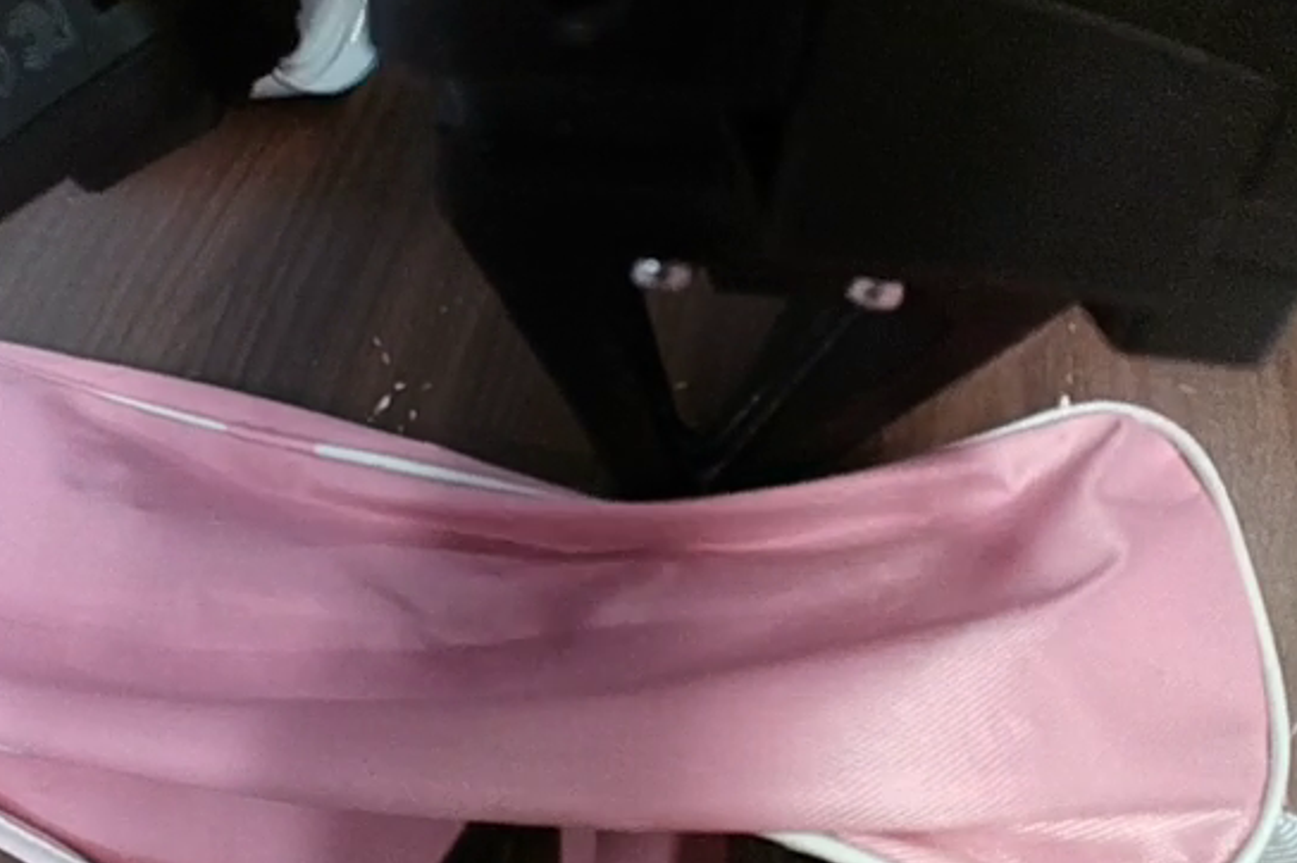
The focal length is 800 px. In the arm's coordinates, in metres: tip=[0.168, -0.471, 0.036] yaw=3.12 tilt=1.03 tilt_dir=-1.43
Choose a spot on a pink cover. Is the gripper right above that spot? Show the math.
Pink cover: at (258, 656)
Where the gripper would land: (644, 793)
Gap right in the image: about -0.075 m
Gap up in the image: about 0.021 m
Image right, in the arm's axes = (cos(yaw), sin(yaw)) = (cos(3.12), sin(3.12)) = (-1.000, 0.022)
Image up, in the arm's axes = (-sin(yaw), cos(yaw)) = (-0.022, -1.000)
Move = gap right * image right + gap up * image up = -0.075 * (-1.000, 0.022) + 0.021 * (-0.022, -1.000) = (0.075, -0.023) m
Goal = tip + move = (0.168, -0.471) + (0.075, -0.023) = (0.243, -0.494) m
Distance to move = sqrt(0.075^2 + (-0.023)^2) = 0.078 m
Lined up (within 0.02 m)? 0.078 >= 0.02, so no
